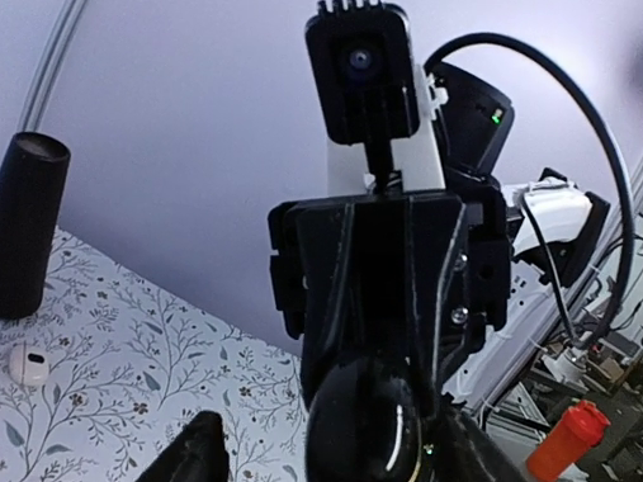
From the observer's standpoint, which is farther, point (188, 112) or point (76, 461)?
point (188, 112)

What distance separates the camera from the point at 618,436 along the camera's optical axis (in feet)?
9.24

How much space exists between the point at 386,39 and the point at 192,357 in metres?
0.54

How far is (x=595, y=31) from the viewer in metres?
0.57

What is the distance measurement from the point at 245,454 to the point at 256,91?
508 mm

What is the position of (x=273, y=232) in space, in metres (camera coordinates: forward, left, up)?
(0.186, 0.021, 0.004)

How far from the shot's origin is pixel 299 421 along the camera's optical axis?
22.29 inches

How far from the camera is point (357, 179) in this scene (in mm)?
180

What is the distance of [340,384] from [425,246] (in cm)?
5.8

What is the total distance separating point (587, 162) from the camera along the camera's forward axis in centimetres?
64.6

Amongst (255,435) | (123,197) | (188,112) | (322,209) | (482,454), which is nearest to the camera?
(482,454)

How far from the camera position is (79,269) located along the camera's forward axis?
1.936ft

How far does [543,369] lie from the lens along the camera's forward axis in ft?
4.02

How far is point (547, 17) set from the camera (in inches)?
22.62

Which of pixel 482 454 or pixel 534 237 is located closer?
pixel 482 454

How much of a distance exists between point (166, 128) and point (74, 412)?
0.45m

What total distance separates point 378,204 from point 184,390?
0.45 metres

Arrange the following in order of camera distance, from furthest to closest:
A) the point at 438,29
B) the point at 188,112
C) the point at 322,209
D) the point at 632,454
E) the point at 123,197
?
1. the point at 632,454
2. the point at 123,197
3. the point at 188,112
4. the point at 438,29
5. the point at 322,209

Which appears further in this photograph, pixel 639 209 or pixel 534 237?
pixel 639 209

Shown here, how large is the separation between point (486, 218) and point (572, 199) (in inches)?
11.18

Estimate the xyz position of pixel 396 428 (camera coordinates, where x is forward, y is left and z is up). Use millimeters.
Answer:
(73, -13, -34)

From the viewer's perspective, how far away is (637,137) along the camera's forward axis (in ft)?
2.06

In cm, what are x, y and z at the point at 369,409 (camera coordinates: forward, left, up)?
(7.6, -0.9, -3.1)
